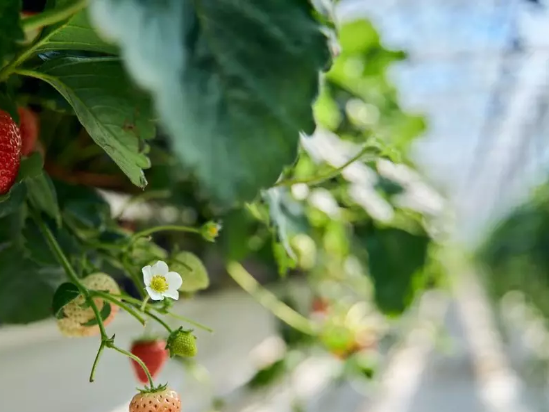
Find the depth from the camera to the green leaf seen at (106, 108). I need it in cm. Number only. 35.9
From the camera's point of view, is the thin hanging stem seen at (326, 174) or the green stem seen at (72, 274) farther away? thin hanging stem
